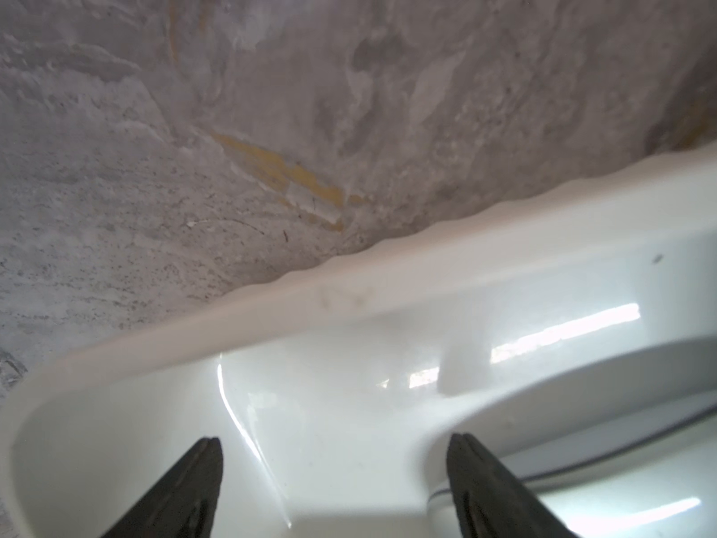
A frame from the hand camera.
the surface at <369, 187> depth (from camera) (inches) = 3.7
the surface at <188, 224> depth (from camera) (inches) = 4.2
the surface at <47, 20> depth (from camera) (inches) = 3.5
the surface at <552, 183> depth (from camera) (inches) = 3.4
